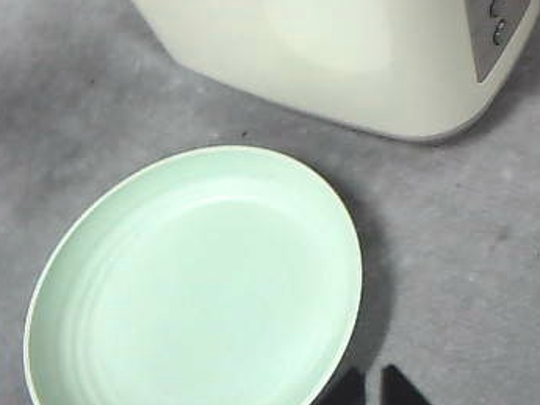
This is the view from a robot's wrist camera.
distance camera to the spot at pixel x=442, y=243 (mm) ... 395
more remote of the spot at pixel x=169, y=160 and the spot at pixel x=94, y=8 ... spot at pixel x=94, y=8
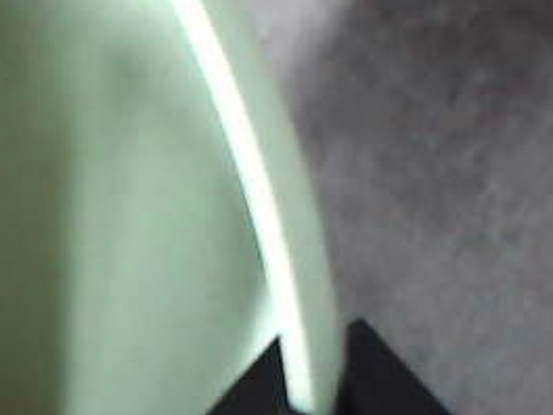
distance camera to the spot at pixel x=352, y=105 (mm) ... 311
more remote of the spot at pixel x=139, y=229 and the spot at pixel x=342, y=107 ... spot at pixel x=342, y=107
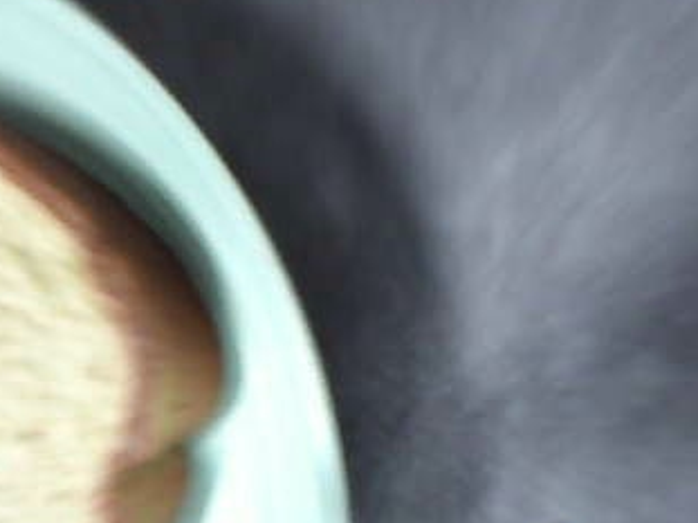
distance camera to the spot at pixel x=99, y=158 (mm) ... 178
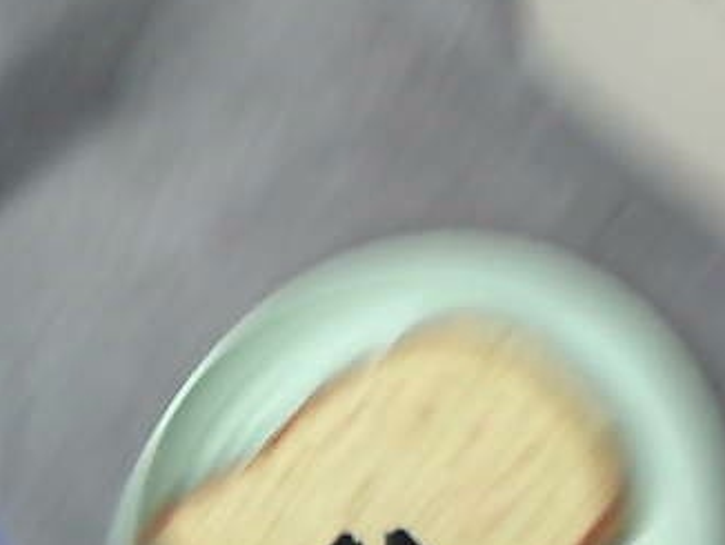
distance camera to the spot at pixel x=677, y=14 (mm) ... 278
